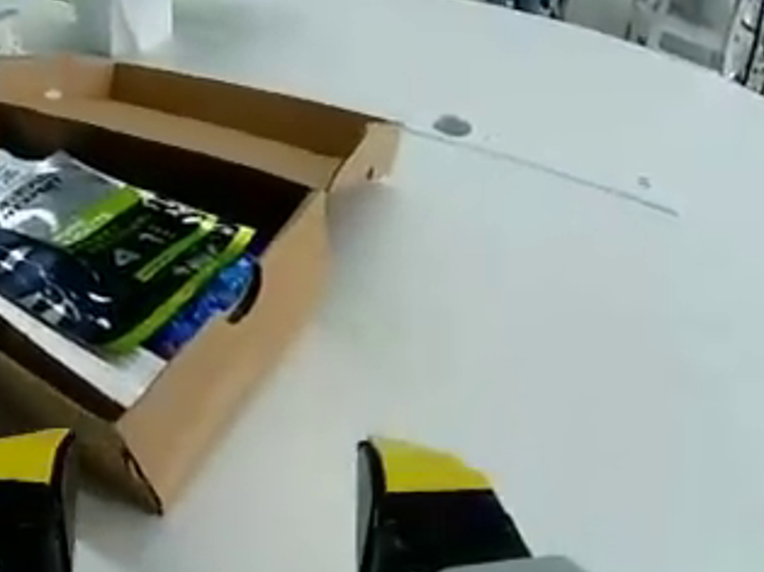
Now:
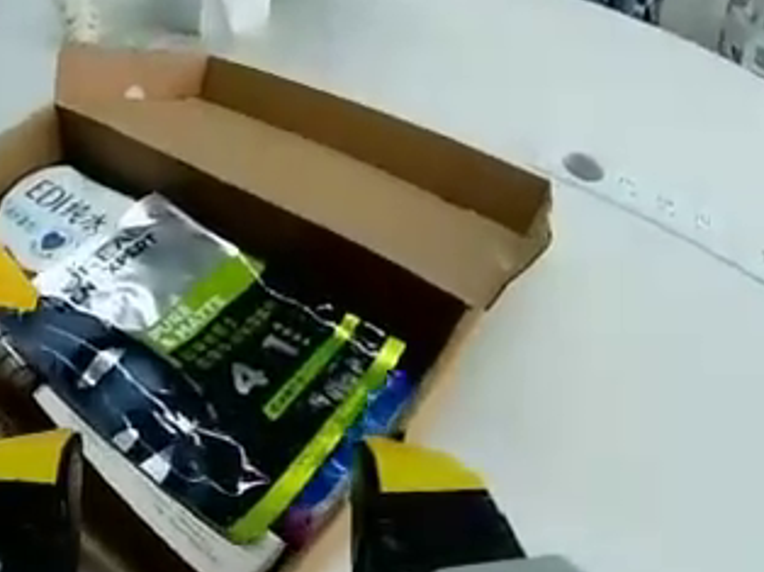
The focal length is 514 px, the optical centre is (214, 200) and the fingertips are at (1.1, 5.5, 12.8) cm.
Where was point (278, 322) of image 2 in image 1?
[152, 224]
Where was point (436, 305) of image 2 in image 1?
[282, 195]
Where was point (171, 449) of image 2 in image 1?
[65, 303]
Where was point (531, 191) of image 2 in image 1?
[366, 121]
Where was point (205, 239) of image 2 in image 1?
[100, 180]
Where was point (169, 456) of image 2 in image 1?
[63, 307]
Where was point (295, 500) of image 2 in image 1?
[161, 327]
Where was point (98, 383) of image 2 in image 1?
[12, 268]
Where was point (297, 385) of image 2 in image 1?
[164, 259]
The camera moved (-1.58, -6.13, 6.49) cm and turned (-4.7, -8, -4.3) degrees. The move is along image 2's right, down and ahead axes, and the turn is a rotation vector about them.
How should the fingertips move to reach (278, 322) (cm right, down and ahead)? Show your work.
Same point in image 1: (152, 224)
Lens distortion: small
Without the rotation = (152, 224) rotated by (4.7, 8, 4.3) degrees = (224, 180)
Shift in y = 180 - 322 = -142 px
Pixels from centre = 180 - 200 = -20 px
Depth = (focal length × move down - pixels from centre × move ahead) / shift = (514 × (-6.13) - (-20) × 6.49) / (-142) = (-3150.82 - (-129.8)) / (-142) = -3021.02 / (-142) = 21.3 cm
Right of the camera ≈ 2.7 cm
Down from the camera ≈ 5.2 cm
Offset = (right, down, depth) - fingertips = (2.7, 5.2, 21.3) - (1.1, 5.5, 12.8) = (1.6, -0.3, 8.5) cm
If I closed now, would that point be between the fingertips? no
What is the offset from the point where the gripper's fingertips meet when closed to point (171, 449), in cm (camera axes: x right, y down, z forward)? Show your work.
Same point in image 1: (65, 303)
Lens distortion: too large to triangulate
Depth ≈ 16.8 cm
Right of the camera ≈ -1.5 cm
Down from the camera ≈ 8.9 cm
Offset = (right, down, depth) - fingertips = (-1.5, 8.9, 16.8) - (1.1, 5.5, 12.8) = (-2.6, 3.4, 4.0) cm
If I closed now, would that point be between the fingertips? no
